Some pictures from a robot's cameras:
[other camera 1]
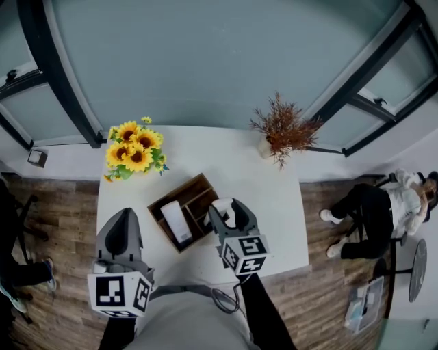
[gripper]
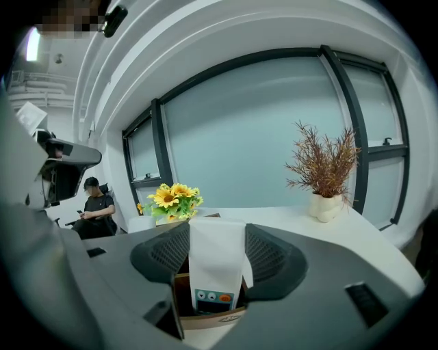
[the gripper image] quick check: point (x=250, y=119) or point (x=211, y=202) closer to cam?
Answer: Point (x=250, y=119)
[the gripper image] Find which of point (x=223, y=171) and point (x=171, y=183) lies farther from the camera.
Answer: Point (x=171, y=183)
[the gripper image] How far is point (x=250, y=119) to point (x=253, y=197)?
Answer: Approx. 58.0 centimetres
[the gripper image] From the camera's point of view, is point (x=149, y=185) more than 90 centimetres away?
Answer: Yes
